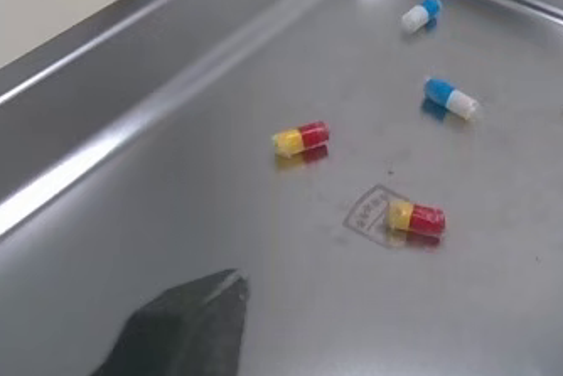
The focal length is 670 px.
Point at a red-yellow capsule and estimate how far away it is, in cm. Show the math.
Pixel: (309, 135)
Edge pixels: (276, 147), (327, 131)
Span in pixels = √((327 - 276)² + (147 - 131)²) = 53 px
Actual span ≈ 1.7 cm
Depth = focal length · actual span / span in pixels = 670 · 1.7 / 53 = 21.5 cm
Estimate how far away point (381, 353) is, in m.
0.17
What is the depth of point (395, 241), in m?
0.19
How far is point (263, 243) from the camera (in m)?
0.18
